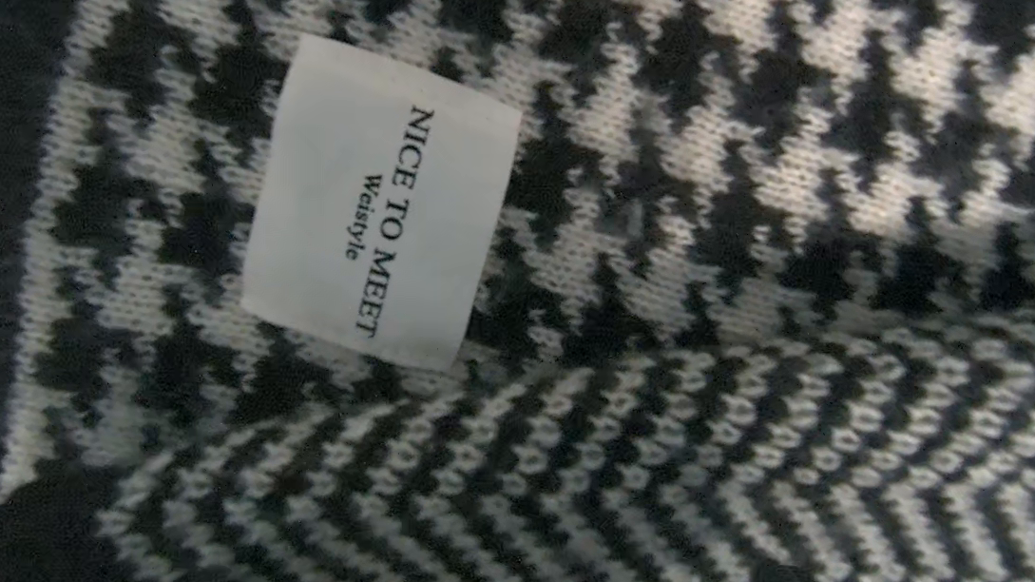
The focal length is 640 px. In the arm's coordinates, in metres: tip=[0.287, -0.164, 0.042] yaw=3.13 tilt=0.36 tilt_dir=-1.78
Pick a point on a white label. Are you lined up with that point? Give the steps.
White label: pixel (381, 203)
Where the gripper would land: (484, 510)
Error right in the image ≈ -0.019 m
Error up in the image ≈ 0.048 m
Image right, in the arm's axes = (cos(yaw), sin(yaw)) = (cos(3.13), sin(3.13)) = (-1.000, 0.012)
Image up, in the arm's axes = (-sin(yaw), cos(yaw)) = (-0.012, -1.000)
Move = error right × image right + error up × image up = -0.019 × (-1.000, 0.012) + 0.048 × (-0.012, -1.000) = (0.018, -0.048) m
New position = tip + move = (0.287, -0.164) + (0.018, -0.048) = (0.305, -0.212) m
Distance to move = √(0.018² + (-0.048)²) = 0.051 m
Lined up (within 0.02 m)? 0.051 ≥ 0.02, so no
